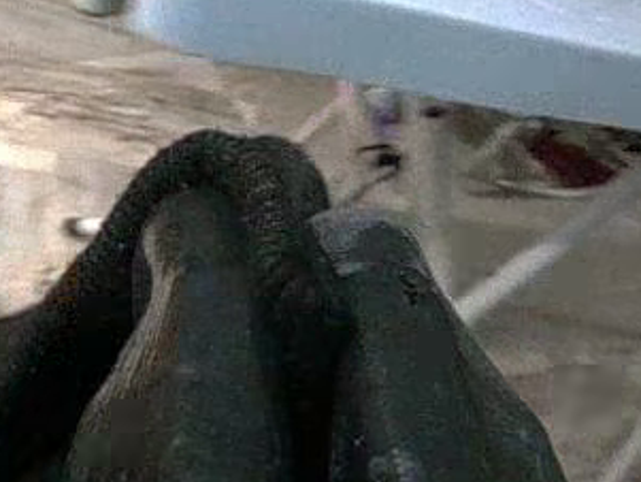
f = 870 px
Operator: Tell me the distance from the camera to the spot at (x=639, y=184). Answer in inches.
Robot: Relative to the camera, the spot at (x=639, y=184) sits at a depth of 31.1 inches.
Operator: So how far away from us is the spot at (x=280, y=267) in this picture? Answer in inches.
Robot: Along the camera's viewing axis, the spot at (x=280, y=267) is 2.8 inches out.
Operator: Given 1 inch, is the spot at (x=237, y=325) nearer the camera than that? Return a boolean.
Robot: False
